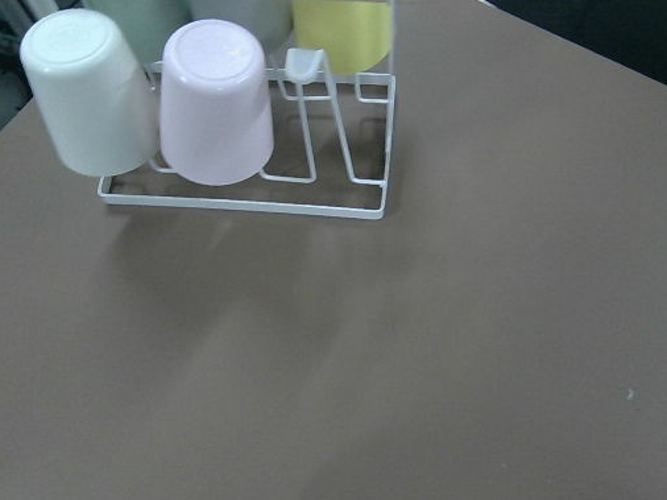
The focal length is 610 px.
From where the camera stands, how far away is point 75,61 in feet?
1.172

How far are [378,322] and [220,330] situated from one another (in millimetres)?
118

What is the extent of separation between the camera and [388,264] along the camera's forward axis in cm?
47.4

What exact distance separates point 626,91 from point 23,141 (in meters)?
0.520

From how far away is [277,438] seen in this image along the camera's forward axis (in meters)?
0.428

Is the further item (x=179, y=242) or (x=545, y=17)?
(x=545, y=17)

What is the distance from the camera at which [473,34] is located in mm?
553

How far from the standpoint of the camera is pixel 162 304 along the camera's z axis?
0.472m

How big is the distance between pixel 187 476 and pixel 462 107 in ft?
1.190

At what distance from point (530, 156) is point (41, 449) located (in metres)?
0.431

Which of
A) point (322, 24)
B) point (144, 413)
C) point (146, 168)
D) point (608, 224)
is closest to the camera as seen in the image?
point (322, 24)

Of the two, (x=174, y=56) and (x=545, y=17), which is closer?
(x=174, y=56)

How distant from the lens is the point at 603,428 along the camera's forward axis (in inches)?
16.44

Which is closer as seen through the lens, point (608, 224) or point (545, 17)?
point (608, 224)

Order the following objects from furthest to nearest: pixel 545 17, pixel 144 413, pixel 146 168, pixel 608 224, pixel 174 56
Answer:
pixel 545 17 > pixel 146 168 > pixel 608 224 > pixel 144 413 > pixel 174 56

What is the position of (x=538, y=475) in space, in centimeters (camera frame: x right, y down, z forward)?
(13.9, 15.3, 40.9)

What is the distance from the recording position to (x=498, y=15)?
22.04 inches

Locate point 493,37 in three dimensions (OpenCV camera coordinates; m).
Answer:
(0.145, -0.193, 0.551)

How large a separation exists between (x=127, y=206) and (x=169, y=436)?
0.188 metres

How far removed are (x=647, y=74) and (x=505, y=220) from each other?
23.6 centimetres

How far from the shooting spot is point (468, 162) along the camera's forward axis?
0.504m

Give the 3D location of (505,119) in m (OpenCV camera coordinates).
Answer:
(0.147, -0.112, 0.518)

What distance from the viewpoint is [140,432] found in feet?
1.430
